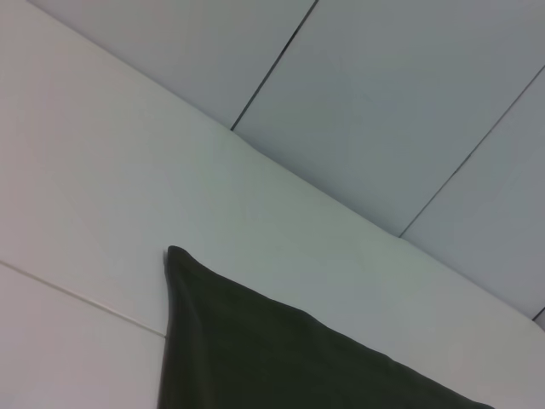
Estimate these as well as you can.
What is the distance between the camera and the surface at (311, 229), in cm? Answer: Close to 68.3 cm.
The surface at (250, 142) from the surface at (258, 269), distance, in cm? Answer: Around 44.5 cm, point to point.
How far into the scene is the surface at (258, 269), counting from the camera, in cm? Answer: Somewhere near 48.6 cm.
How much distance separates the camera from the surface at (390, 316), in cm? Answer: Close to 59.2 cm.
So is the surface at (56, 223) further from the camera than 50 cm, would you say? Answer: No.
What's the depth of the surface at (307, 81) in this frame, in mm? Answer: I'd say 863 mm.
